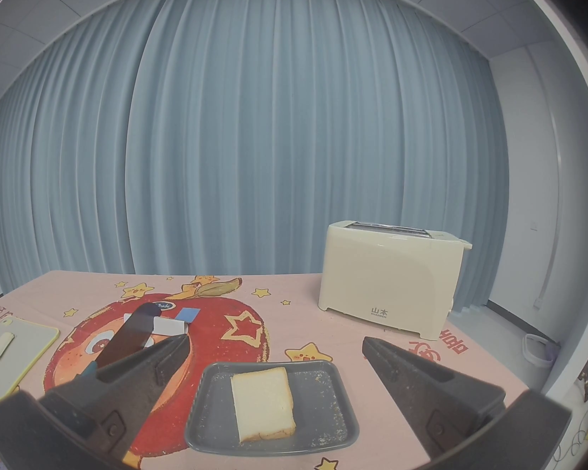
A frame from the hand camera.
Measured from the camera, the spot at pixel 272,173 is 0.90 meters away.
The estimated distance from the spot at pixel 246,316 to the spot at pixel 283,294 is 0.11 meters.
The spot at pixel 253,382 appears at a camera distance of 0.16 meters.
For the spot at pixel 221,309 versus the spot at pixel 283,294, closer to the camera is the spot at pixel 221,309.
